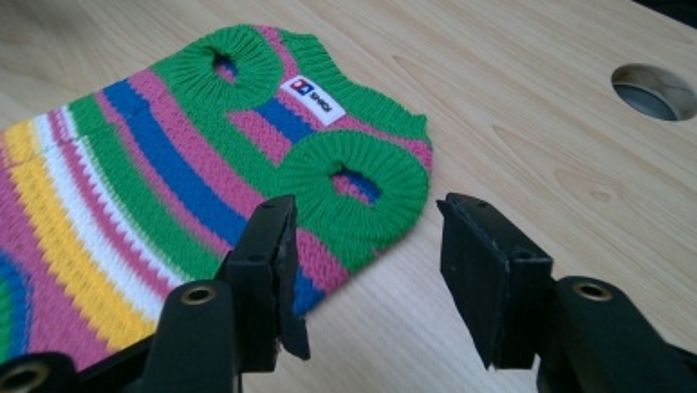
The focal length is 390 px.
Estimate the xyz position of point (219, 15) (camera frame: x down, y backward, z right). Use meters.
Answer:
(-0.119, -0.254, -0.085)

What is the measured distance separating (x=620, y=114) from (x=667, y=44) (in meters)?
0.09

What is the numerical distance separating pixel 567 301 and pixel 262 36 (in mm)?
216

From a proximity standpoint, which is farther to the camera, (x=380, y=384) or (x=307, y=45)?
(x=307, y=45)

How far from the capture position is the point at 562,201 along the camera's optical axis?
0.19m

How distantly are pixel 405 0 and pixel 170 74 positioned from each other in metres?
0.17

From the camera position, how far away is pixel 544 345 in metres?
0.07

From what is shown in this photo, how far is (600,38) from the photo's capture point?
263mm

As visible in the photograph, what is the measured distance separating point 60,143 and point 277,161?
105 mm

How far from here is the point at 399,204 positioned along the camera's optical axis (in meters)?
0.18

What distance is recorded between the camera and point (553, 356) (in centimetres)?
6.7

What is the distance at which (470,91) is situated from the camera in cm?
22.9

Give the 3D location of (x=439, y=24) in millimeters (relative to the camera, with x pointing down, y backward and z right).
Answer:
(-115, -262, 60)

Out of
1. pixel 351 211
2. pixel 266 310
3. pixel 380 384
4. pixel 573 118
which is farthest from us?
pixel 573 118

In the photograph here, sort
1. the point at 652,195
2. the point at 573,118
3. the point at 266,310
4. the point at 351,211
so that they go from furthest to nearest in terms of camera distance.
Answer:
the point at 573,118 > the point at 652,195 > the point at 351,211 > the point at 266,310

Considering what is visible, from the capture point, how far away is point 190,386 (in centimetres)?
4.7

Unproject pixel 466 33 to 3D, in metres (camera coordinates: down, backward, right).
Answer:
(-0.107, -0.258, 0.077)

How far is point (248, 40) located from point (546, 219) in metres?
0.18

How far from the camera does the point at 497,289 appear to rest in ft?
0.23

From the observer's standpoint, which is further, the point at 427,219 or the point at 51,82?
the point at 51,82

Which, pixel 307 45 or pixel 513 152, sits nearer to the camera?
pixel 513 152

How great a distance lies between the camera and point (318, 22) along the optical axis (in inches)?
10.05

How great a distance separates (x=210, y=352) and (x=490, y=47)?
255 mm
